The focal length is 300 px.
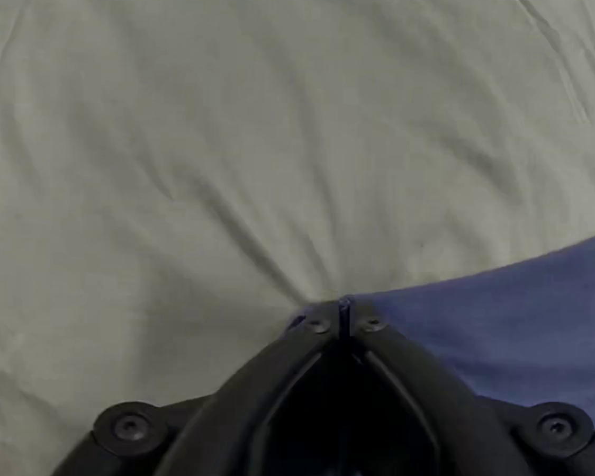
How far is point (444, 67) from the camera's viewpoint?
133 mm

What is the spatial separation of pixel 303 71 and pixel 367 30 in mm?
52

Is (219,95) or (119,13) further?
(119,13)

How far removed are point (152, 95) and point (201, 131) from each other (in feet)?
0.132

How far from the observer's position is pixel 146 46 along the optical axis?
0.476 feet

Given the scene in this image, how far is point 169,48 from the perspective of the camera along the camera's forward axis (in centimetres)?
14.3

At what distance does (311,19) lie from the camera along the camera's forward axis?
14.5 centimetres

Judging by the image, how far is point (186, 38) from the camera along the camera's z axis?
145 millimetres

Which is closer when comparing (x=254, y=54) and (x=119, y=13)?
(x=254, y=54)

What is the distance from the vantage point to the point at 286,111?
0.129 m

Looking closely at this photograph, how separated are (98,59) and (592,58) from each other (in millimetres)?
387

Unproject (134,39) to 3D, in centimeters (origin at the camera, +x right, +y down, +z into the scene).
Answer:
(-11.1, -11.8, 14.8)

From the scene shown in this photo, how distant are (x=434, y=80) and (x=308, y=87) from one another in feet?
0.228

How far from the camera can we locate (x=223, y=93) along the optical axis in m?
0.132

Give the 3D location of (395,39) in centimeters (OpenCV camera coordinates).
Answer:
(5.4, -11.2, 13.8)

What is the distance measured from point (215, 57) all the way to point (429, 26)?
0.133 metres

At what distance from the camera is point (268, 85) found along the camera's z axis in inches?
5.21

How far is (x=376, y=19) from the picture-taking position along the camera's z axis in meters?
0.144

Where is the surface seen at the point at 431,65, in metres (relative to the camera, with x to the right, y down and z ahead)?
(0.072, -0.093, 0.134)

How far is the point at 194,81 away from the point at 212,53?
0.89 inches
